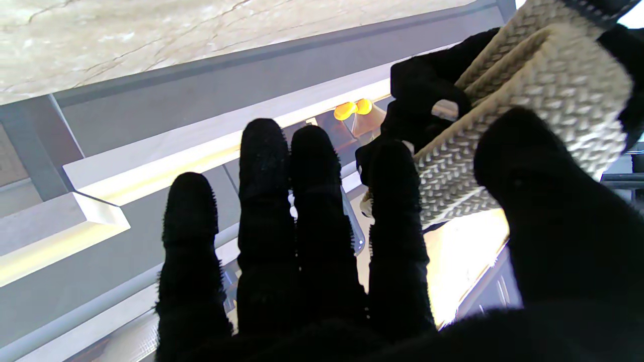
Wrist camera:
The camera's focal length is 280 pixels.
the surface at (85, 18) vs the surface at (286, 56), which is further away the surface at (286, 56)
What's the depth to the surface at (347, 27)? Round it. 0.54 m
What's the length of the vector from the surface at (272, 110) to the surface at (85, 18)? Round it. 0.26 m
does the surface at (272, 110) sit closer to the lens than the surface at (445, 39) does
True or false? true
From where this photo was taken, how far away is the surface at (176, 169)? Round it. 0.37 m
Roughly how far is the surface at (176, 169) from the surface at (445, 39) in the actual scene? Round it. 0.69 m
